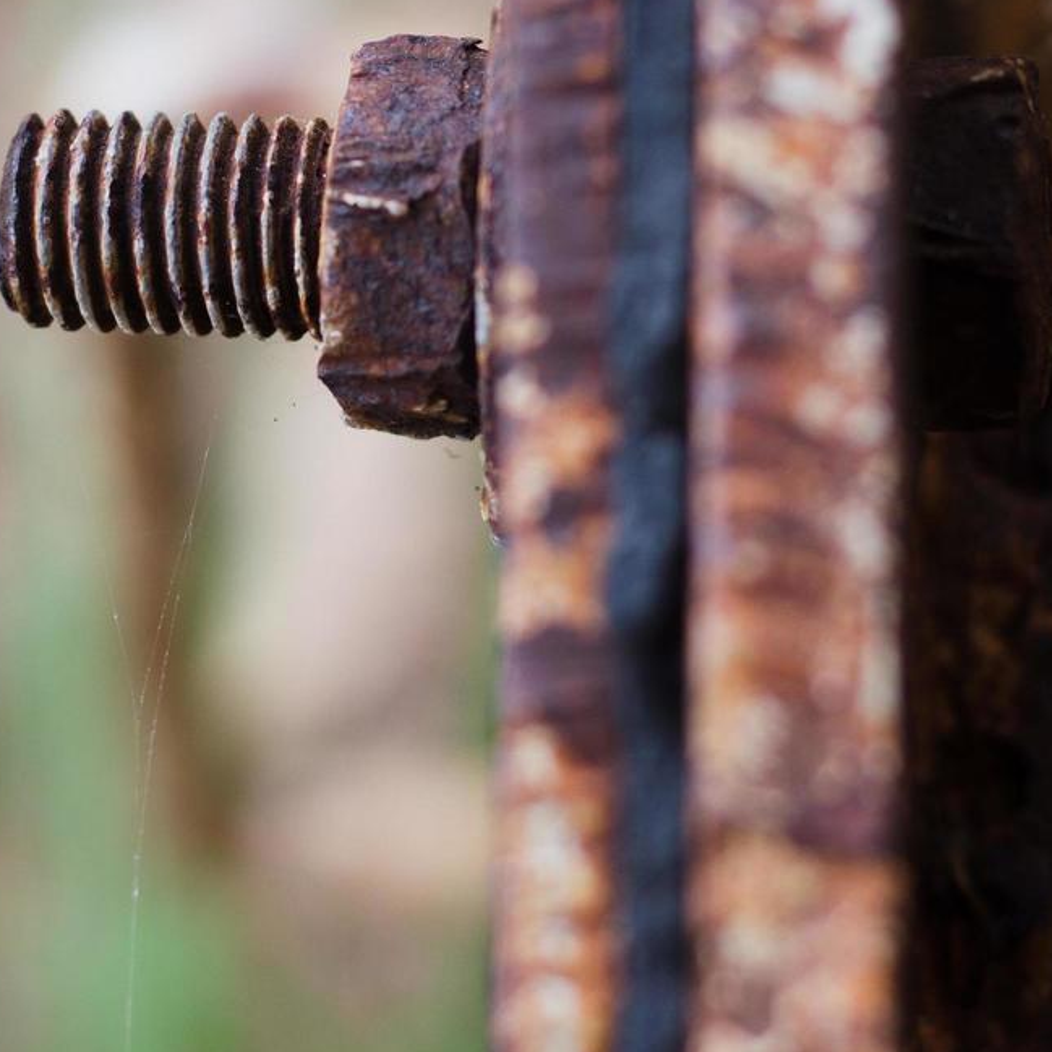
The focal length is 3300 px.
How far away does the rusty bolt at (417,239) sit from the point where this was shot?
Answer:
The rusty bolt at (417,239) sits about 164mm away.
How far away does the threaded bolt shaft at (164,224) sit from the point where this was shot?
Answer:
The threaded bolt shaft at (164,224) sits about 191mm away.
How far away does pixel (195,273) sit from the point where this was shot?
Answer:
Pixel (195,273) sits about 191mm away.
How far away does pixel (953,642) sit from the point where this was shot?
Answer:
Pixel (953,642) sits about 185mm away.
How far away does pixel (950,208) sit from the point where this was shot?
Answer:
Pixel (950,208) sits about 161mm away.
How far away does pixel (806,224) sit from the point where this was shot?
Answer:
Pixel (806,224) sits about 131mm away.
